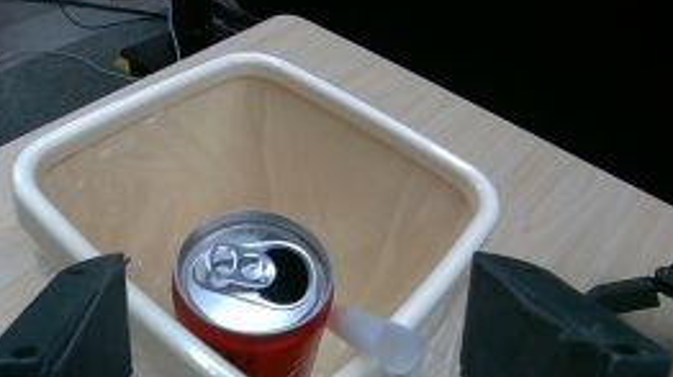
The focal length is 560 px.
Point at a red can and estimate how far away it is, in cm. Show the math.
Location: (253, 293)
Opposite edges: (176, 268), (327, 319)
Span in pixels = √((327 − 176)² + (319 − 268)²) = 159 px
Physical span ≈ 5.3 cm
Distance = focal length × physical span / span in pixels = 560 × 5.3 / 159 = 18.7 cm
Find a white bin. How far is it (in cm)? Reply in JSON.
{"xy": [98, 142], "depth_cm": 24.4}
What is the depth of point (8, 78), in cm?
154.7
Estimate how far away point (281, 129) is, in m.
0.308
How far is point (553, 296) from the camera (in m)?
0.083
